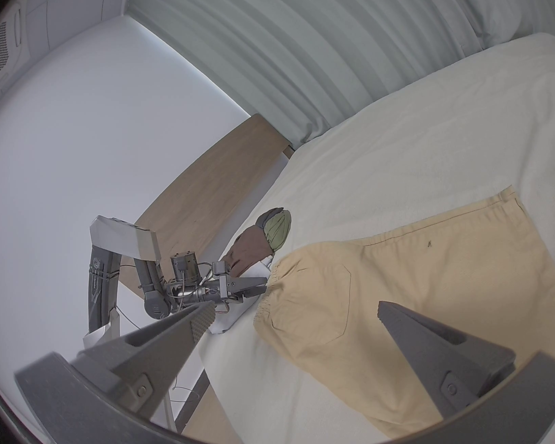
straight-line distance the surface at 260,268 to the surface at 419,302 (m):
0.406
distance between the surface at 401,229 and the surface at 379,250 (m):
0.050
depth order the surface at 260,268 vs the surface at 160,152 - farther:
surface at 160,152
